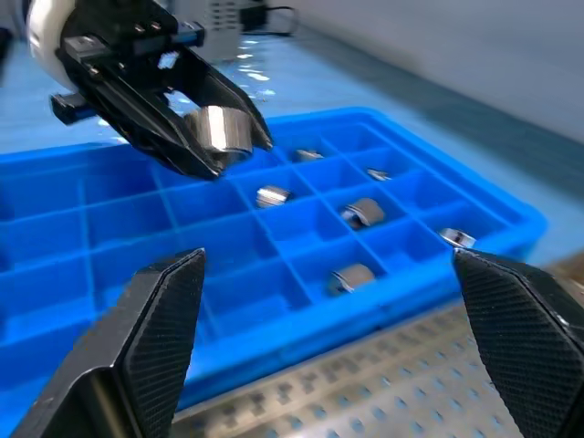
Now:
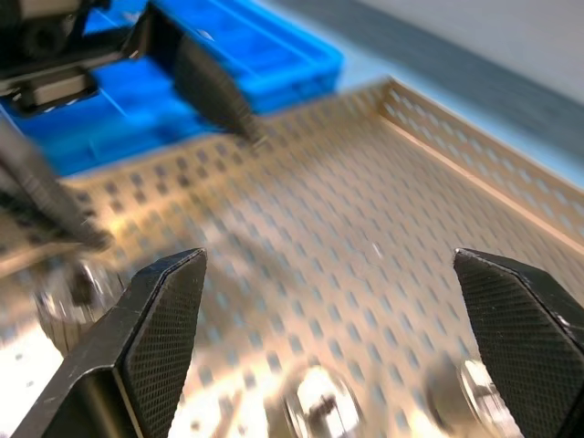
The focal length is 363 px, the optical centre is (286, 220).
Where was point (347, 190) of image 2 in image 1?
hidden
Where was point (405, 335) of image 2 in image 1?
out of view
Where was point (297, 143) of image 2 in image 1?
hidden
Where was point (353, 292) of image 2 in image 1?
out of view
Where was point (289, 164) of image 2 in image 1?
[467, 344]
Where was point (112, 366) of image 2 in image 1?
on the gripper
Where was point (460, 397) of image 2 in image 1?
out of view
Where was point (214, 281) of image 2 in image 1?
out of view
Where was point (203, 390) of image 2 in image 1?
out of view
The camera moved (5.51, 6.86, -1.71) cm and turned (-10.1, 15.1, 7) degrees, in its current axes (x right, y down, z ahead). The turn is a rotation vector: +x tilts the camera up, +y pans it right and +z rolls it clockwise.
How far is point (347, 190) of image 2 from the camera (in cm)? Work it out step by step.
Same point in image 1: hidden, so can't triangulate
Depth ≈ 27.6 cm
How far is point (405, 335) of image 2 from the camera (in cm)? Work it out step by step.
Same point in image 1: out of view, so can't triangulate
Depth ≈ 20.2 cm
